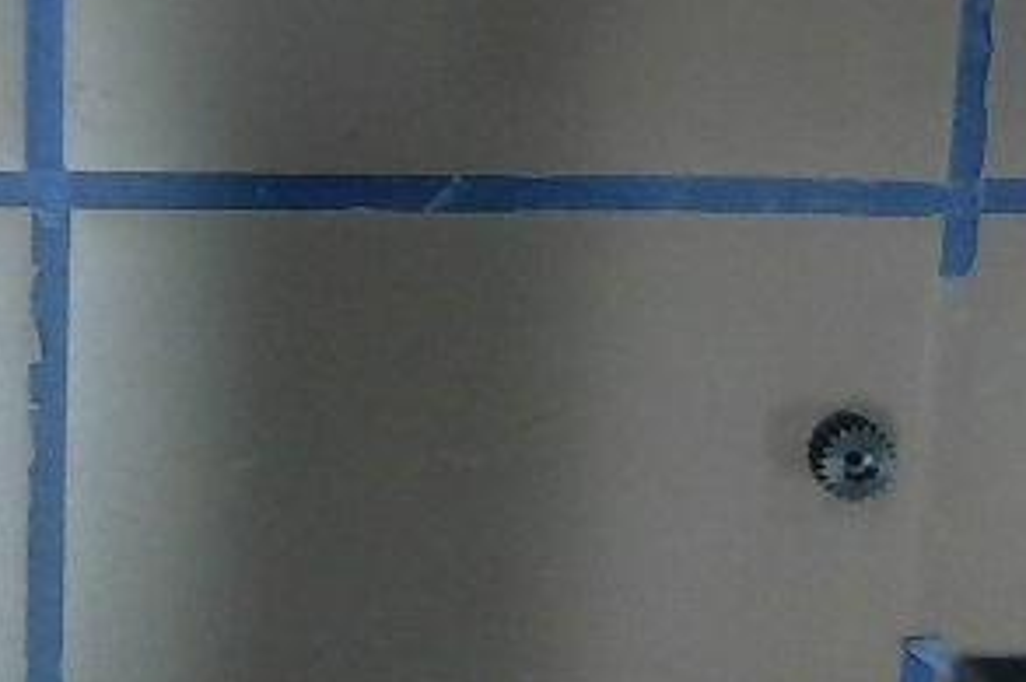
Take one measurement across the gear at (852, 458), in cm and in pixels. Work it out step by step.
Real span: about 2.4 cm
Opposite edges: (852, 410), (852, 498)
Span in pixels = 498 - 410 = 88 px
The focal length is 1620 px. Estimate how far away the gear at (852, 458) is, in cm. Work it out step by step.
Depth = focal length * real span / span in pixels = 1620 * 2.4 / 88 = 44.2 cm
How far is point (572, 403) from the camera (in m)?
0.44
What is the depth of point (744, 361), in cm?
43.7
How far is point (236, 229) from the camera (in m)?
0.43
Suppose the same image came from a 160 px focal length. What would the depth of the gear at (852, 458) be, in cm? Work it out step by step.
Depth = focal length * real span / span in pixels = 160 * 2.4 / 88 = 4.4 cm
